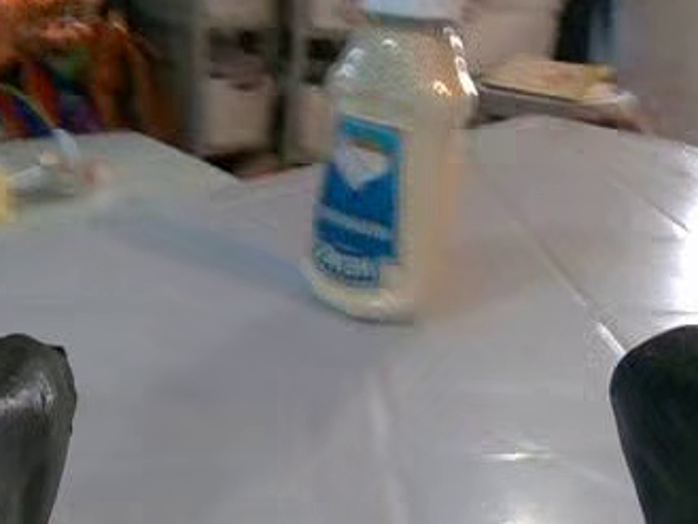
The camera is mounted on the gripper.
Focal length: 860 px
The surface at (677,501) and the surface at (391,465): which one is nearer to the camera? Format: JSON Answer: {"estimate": "surface at (677,501)"}
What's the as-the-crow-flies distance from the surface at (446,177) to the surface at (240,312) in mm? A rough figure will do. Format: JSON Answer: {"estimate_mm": 103}
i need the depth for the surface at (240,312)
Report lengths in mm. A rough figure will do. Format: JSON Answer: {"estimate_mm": 369}
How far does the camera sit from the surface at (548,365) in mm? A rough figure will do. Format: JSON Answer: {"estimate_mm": 360}
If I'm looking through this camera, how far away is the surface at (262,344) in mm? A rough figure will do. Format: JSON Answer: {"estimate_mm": 345}
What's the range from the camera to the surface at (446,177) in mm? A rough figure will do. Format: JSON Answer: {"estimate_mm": 343}
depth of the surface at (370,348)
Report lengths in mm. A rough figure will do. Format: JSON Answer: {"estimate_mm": 354}
